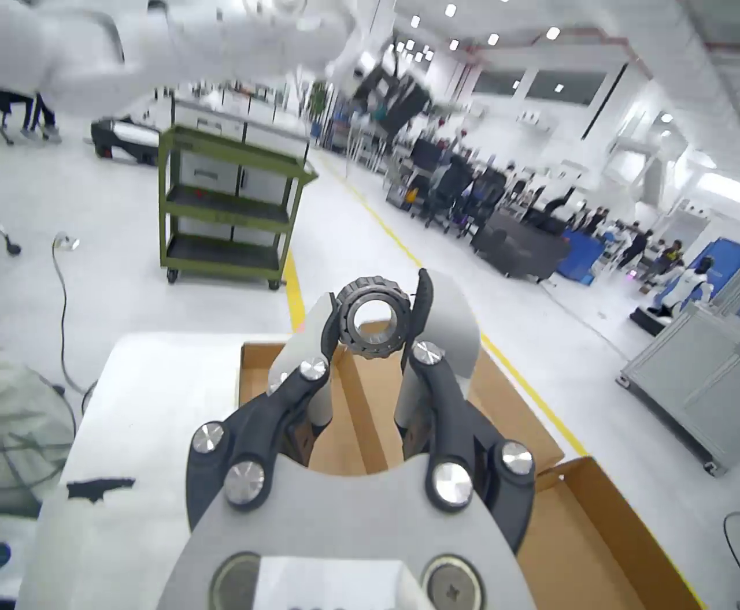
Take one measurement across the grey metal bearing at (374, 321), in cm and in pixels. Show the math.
True size ≈ 3.7 cm
Opposite edges: (371, 277), (378, 357)
Size in the image = √((378 − 371)² + (357 − 277)²) = 80 px
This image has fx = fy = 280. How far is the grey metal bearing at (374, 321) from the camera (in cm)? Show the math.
Depth = focal length × true size ÷ size in the image = 280 × 3.7 ÷ 80 = 12.9 cm
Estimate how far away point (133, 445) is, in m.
0.391
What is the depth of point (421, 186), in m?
4.310
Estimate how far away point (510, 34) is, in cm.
500.2
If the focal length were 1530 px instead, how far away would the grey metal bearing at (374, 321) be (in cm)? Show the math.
Depth = focal length × true size ÷ size in the image = 1530 × 3.7 ÷ 80 = 70.8 cm
